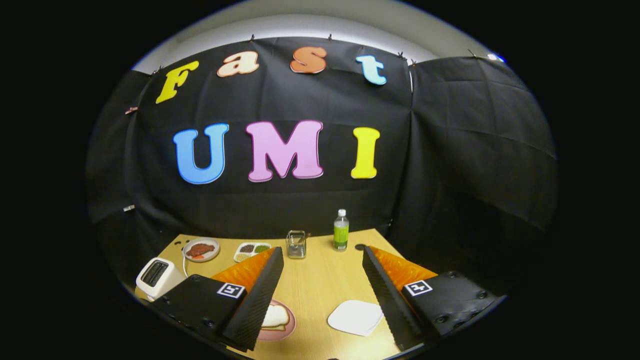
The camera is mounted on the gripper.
Question: Find out if the surface at (245, 194) is farther than 20 inches from the camera
(Y/N)
Answer: Y.

Question: How far from the camera would you say the surface at (279, 188) is?
Answer: About 30.3 inches.

Question: What distance is the surface at (196, 114) from the camera at?
Answer: About 21.8 inches.

Question: What's the camera's distance to the surface at (214, 115)?
Answer: About 23.2 inches.

Question: How far away does the surface at (204, 209) sit from the point where this was shot?
Answer: About 27.1 inches.

Question: Give me the depth of the surface at (451, 111).
Answer: About 24.0 inches.

Question: Depth estimate for the surface at (292, 204), please.
Answer: About 31.7 inches.

